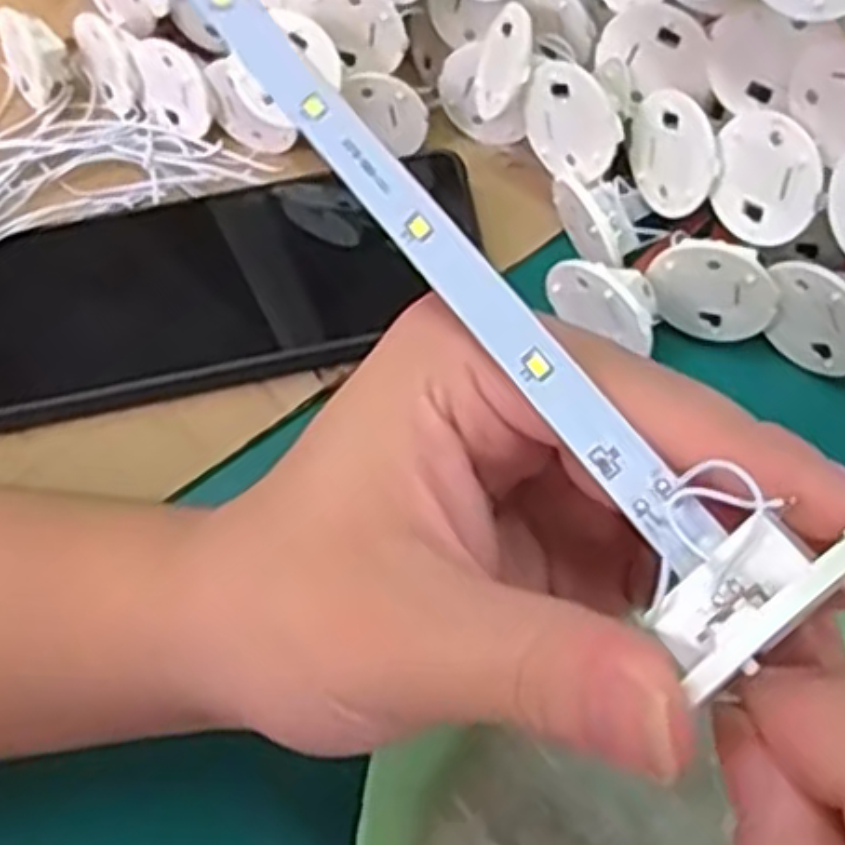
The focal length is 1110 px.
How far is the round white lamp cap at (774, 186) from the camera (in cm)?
32.4
